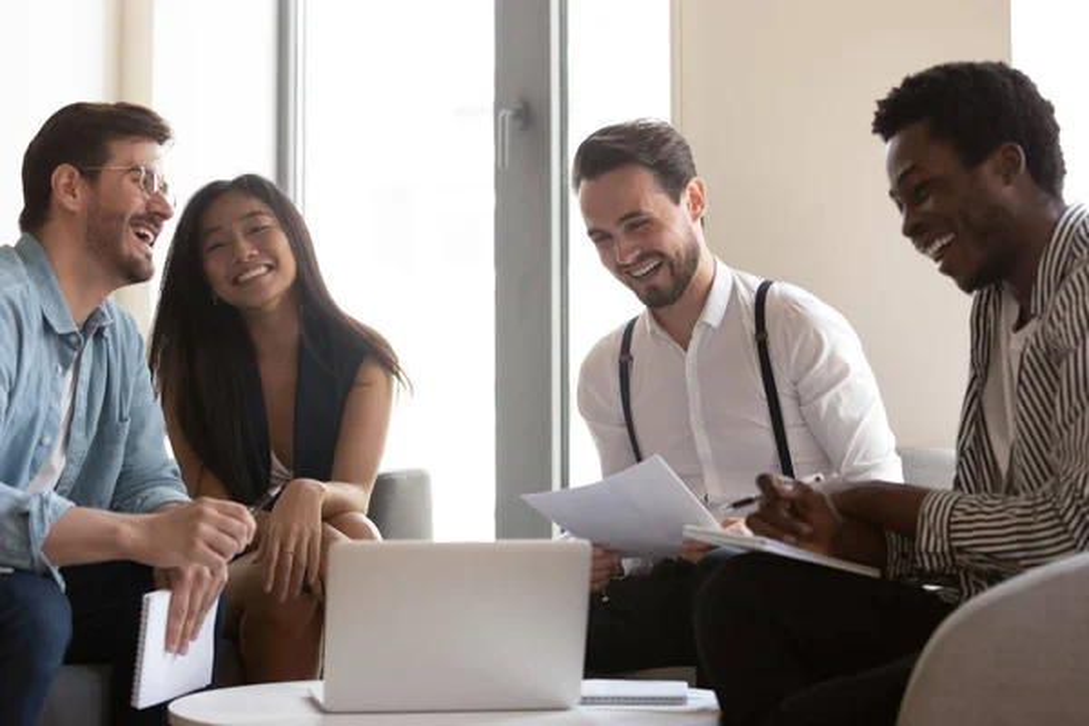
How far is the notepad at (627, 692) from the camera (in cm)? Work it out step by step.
Edge pixels: (580, 692), (688, 694)
Real span ≈ 14.6 cm
Apparent span = √((688 − 580)² + (694 − 692)²) = 108 px
Focal length ≈ 1410 px
Depth = focal length × real span ÷ apparent span = 1410 × 14.6 ÷ 108 = 190.6 cm
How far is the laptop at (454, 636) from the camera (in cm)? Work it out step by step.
Edge pixels: (323, 625), (586, 625)
Real span ≈ 33.7 cm
Apparent span = 586 − 323 = 263 px
Depth = focal length × real span ÷ apparent span = 1410 × 33.7 ÷ 263 = 180.7 cm
